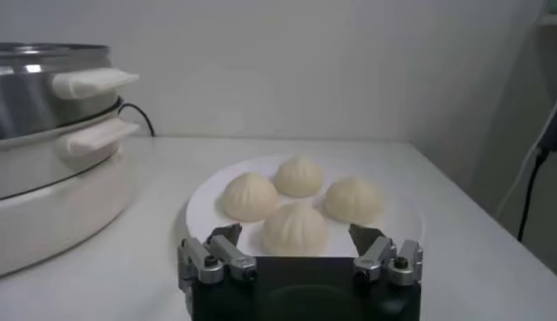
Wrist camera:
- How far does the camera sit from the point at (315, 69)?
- The point at (315, 69) sits about 63.6cm away.
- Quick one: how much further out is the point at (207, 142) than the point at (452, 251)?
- It's 33.2cm farther away.
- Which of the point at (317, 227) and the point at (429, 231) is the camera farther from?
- I'd go with the point at (429, 231).
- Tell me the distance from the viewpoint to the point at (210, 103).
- 67.4cm or so.
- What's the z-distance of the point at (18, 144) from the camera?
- Roughly 26.7cm from the viewpoint.
